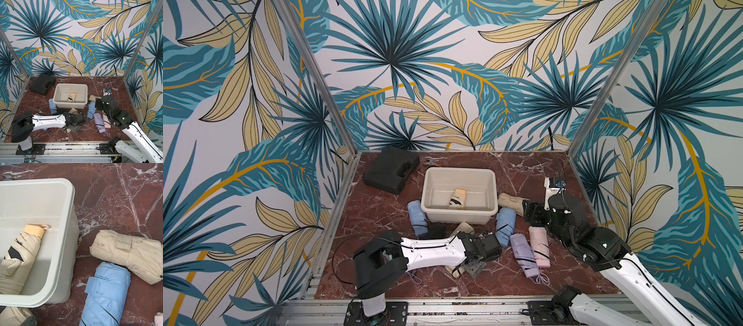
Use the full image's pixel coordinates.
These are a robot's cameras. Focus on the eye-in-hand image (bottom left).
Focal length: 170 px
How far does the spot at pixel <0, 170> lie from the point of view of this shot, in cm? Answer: Approximately 64.0 cm
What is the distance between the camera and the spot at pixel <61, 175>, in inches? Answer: Approximately 21.8 in
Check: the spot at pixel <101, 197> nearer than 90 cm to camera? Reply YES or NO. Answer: YES
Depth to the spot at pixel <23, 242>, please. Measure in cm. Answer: Approximately 43.3 cm
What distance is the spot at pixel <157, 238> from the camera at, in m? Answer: Approximately 0.387 m
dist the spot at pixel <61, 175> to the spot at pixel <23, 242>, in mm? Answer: Approximately 244 mm
